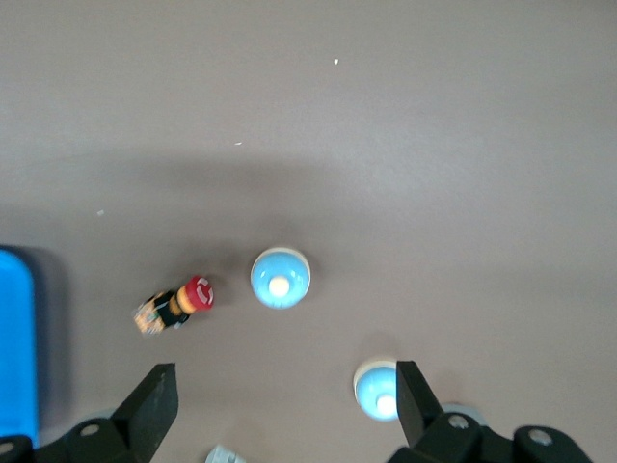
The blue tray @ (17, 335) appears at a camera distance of 0.426 metres.
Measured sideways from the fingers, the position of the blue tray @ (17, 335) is 0.325 metres left.
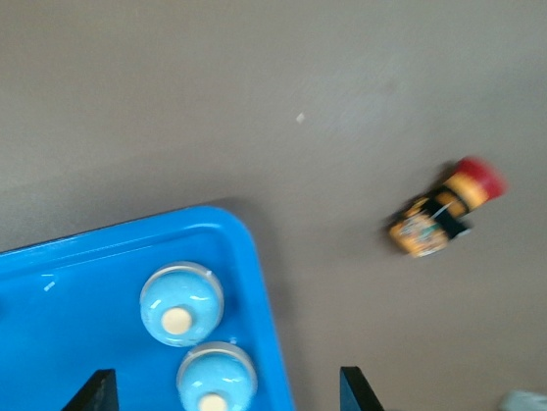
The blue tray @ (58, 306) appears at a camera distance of 0.306 metres.
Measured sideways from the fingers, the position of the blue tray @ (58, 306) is 0.146 metres left.
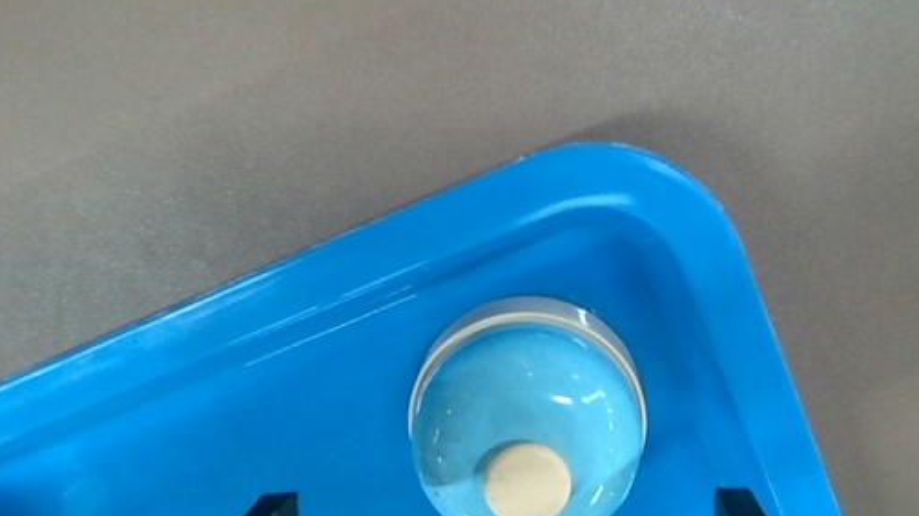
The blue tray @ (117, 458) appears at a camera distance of 0.208 metres.
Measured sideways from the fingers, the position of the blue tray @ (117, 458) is 0.119 metres left.
